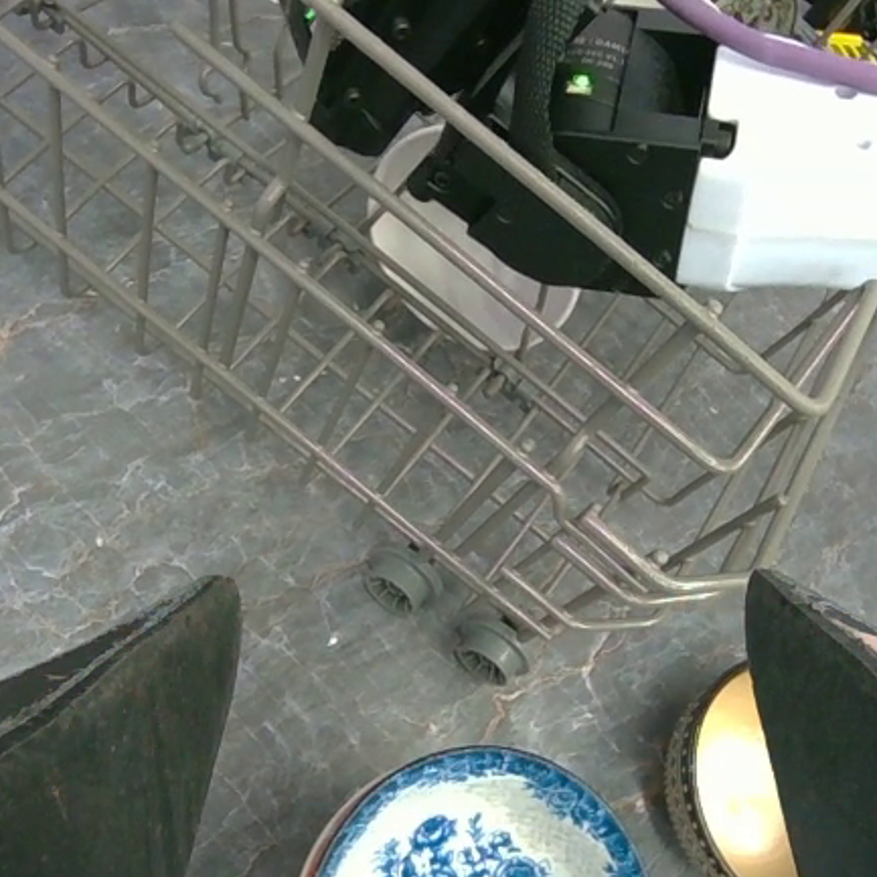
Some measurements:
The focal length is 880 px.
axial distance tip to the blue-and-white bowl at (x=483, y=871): 11 millimeters
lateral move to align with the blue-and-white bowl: left 4 millimeters
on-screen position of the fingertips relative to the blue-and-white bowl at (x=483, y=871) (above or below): above
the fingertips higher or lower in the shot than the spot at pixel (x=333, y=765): higher
